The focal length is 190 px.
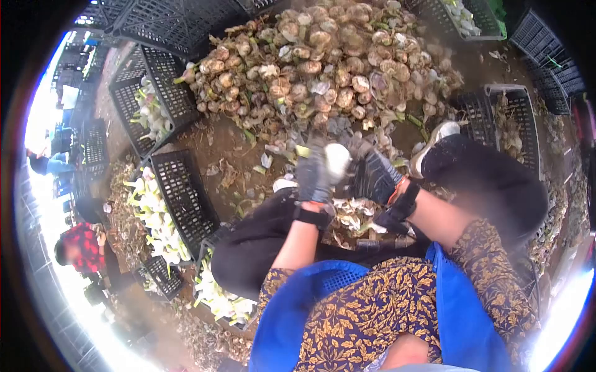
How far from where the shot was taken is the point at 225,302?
60.7 centimetres

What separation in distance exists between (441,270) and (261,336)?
0.244 m

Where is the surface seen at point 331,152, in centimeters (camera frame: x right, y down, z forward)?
(3.6, -7.0, 33.2)

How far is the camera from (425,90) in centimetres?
47.0

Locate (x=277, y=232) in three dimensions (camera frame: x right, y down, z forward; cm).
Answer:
(-6.8, 8.1, 37.0)

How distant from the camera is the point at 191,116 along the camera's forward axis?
1.917 ft

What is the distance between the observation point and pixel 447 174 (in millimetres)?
428

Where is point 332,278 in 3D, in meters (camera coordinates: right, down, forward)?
(0.039, 0.160, 0.326)

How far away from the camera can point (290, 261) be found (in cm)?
30.5

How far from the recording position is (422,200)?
0.907ft

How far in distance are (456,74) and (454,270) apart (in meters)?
0.622

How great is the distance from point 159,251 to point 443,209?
974 mm

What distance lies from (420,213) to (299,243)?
0.691 feet

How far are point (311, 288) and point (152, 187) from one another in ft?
2.173

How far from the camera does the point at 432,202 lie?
0.269 metres

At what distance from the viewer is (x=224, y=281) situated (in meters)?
0.327

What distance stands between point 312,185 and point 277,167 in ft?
1.173

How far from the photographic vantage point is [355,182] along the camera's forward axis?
37.9cm
